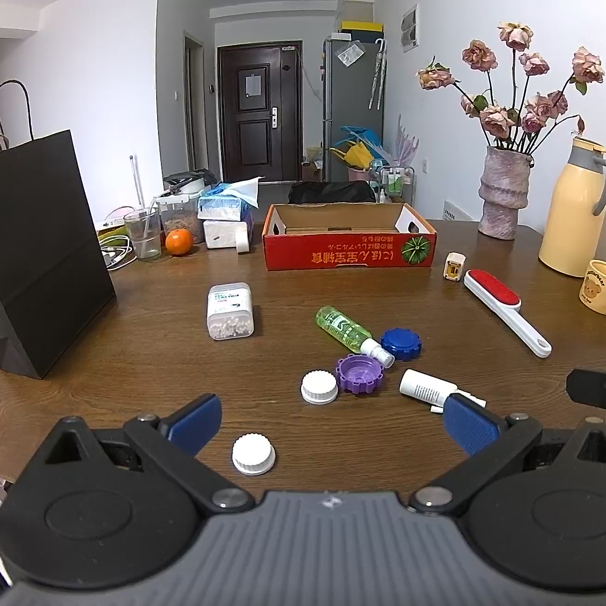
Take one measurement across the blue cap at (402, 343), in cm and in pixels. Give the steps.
Actual span ≈ 5.4 cm
Endpoints: (388, 330), (417, 357)
Span in the image = √((417 − 388)² + (357 − 330)²) = 40 px
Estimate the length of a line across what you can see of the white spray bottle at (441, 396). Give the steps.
Actual span ≈ 3.7 cm
Endpoints: (436, 413), (447, 381)
Span in the image = √((447 − 436)² + (413 − 381)²) = 34 px
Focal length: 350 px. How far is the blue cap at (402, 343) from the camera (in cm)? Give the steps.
Depth = focal length × actual span ÷ span in the image = 350 × 5.4 ÷ 40 = 47.3 cm
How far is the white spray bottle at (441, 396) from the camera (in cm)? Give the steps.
Depth = focal length × actual span ÷ span in the image = 350 × 3.7 ÷ 34 = 38.1 cm
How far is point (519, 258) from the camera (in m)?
0.751
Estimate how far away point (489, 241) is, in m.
0.825
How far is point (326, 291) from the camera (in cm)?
59.2
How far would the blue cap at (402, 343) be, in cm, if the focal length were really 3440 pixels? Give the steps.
Depth = focal length × actual span ÷ span in the image = 3440 × 5.4 ÷ 40 = 464.4 cm
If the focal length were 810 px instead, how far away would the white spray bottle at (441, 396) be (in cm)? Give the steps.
Depth = focal length × actual span ÷ span in the image = 810 × 3.7 ÷ 34 = 88.1 cm
